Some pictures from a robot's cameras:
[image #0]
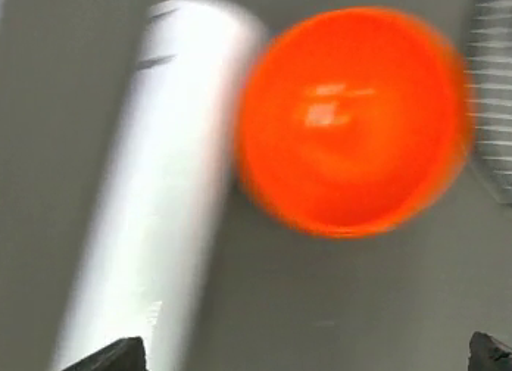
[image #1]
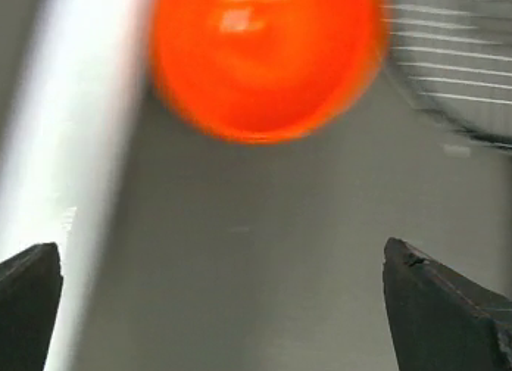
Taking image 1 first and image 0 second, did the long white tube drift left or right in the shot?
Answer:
right
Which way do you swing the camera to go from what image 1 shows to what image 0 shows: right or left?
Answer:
left
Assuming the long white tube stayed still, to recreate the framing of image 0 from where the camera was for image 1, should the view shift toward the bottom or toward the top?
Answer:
toward the top
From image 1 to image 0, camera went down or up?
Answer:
up
